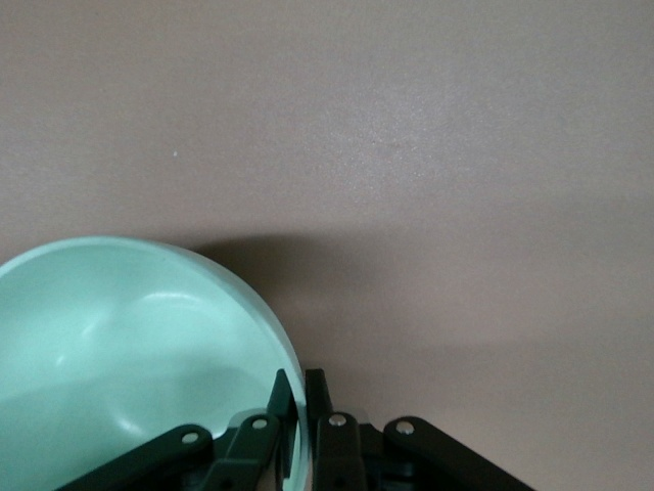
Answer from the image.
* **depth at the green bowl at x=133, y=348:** 17.8cm
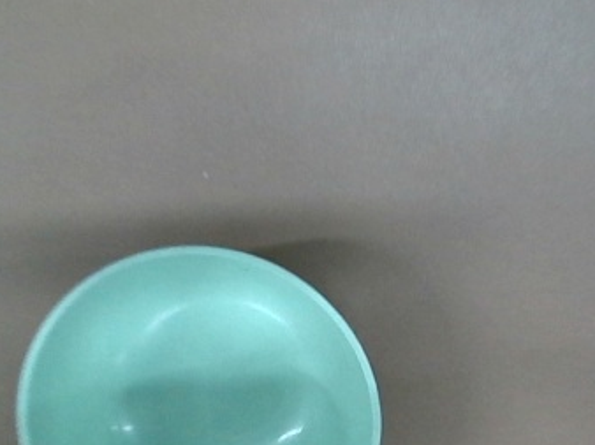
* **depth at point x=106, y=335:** 29.2cm
